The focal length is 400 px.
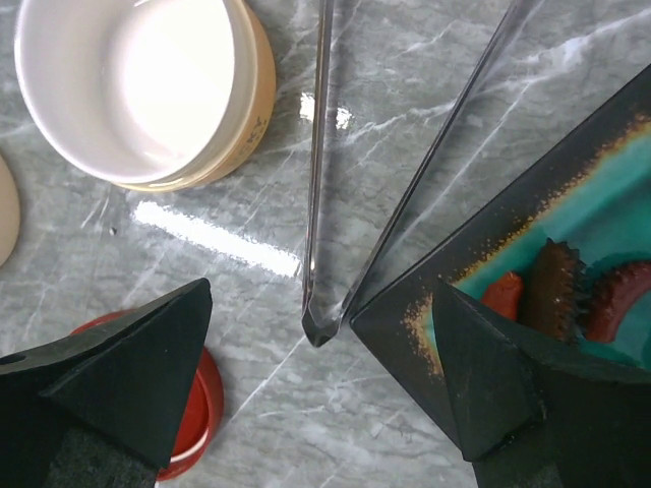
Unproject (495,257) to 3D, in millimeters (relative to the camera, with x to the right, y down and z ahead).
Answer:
(84, 8, 206)

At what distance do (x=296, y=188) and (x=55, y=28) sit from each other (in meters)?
0.141

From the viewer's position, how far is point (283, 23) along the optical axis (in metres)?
0.218

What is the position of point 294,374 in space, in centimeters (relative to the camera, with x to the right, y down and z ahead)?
(-2.5, 8.5, 25.6)

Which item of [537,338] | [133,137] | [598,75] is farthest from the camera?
[133,137]

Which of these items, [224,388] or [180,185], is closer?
[180,185]

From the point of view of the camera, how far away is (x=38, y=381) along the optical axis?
0.065 meters

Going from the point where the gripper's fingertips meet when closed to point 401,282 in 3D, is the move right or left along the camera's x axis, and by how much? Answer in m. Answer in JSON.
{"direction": "right", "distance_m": 0.042}

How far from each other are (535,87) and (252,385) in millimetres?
241

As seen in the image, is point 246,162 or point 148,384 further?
point 246,162

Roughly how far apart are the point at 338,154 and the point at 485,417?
16.3cm

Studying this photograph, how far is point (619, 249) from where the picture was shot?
0.657ft

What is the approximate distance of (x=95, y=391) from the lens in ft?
0.262

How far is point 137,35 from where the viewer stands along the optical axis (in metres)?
0.213

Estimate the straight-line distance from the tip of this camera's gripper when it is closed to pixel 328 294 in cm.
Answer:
9.4

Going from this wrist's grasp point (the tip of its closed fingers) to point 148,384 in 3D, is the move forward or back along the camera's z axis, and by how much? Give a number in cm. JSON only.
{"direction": "back", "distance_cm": 4.8}

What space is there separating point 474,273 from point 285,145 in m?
0.126

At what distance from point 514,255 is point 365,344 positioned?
0.091 m

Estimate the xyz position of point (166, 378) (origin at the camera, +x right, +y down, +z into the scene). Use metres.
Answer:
(-0.047, 0.039, 0.112)

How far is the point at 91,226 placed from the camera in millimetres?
261

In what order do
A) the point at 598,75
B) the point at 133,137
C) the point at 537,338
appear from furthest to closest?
the point at 133,137 > the point at 598,75 > the point at 537,338

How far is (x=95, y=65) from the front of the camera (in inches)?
8.34

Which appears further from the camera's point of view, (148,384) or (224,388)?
(224,388)

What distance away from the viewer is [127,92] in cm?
22.2

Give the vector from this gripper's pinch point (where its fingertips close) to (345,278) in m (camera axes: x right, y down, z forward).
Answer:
(0.013, 0.003, 0.089)

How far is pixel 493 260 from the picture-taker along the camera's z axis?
8.12 inches
